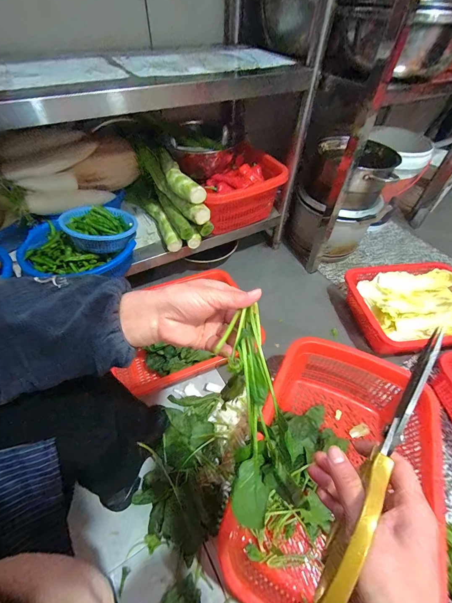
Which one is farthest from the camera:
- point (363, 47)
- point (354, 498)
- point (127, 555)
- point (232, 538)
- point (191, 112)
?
point (191, 112)

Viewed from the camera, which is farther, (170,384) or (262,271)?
(262,271)

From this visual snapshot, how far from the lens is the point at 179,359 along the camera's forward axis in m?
0.748

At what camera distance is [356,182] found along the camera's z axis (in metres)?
0.912

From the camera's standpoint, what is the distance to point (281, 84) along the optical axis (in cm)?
75.0

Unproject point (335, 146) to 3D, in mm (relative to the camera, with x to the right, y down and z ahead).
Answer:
(409, -580, 1012)

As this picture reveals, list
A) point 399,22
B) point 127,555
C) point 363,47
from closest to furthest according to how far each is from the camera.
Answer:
point 127,555
point 399,22
point 363,47

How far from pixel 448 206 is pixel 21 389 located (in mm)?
1960

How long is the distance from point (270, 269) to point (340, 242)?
11.62 inches

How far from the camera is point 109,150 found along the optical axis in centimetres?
90.5

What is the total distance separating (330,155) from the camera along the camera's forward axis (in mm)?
1030

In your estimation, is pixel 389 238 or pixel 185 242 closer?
pixel 185 242

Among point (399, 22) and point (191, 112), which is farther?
point (191, 112)

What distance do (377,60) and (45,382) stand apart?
1.005 metres

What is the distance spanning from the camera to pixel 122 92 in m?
0.565

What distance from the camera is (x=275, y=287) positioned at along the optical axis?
1.058m

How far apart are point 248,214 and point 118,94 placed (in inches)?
20.29

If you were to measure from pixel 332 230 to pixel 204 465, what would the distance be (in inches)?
33.82

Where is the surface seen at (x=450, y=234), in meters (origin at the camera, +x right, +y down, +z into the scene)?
(1.211, -0.359, 1.439)

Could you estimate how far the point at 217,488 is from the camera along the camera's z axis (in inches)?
24.40

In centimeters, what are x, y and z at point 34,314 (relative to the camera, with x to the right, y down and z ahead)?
(-17.6, 1.2, 25.0)

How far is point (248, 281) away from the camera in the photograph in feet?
3.466

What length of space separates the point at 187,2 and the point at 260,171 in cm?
65.9
